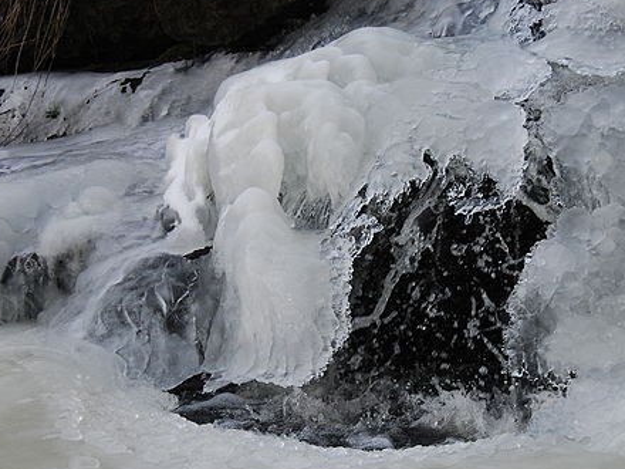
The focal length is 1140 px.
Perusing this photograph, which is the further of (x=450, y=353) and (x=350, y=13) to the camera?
(x=350, y=13)

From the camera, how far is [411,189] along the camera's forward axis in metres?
3.23

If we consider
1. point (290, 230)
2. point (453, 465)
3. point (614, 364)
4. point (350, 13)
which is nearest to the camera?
point (453, 465)

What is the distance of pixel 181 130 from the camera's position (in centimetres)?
509

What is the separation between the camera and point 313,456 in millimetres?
2472

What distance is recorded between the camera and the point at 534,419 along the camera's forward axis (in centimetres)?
274

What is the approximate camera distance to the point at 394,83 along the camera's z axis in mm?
3550

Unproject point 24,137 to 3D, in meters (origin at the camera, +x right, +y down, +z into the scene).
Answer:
(-1.50, -0.51, 6.08)

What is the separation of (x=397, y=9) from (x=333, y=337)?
214cm

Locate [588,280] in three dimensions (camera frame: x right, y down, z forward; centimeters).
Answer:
(73, 12, 299)

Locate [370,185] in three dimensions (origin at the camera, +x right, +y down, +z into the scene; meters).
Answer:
(0.17, -0.14, 3.28)

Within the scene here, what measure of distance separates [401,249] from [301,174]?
1.48 ft

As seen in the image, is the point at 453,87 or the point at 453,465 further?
the point at 453,87

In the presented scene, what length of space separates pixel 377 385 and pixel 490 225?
0.54m

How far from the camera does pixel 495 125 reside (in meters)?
3.25

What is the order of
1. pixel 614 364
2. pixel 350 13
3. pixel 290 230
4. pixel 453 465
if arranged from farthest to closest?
pixel 350 13, pixel 290 230, pixel 614 364, pixel 453 465

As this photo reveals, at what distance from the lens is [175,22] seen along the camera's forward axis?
5.60 m

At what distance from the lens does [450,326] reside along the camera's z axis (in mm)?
3101

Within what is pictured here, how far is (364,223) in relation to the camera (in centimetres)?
324

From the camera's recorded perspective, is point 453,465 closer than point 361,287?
Yes

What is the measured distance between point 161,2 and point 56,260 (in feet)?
6.93

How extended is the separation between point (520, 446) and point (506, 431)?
50 centimetres

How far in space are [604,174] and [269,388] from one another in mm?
1117
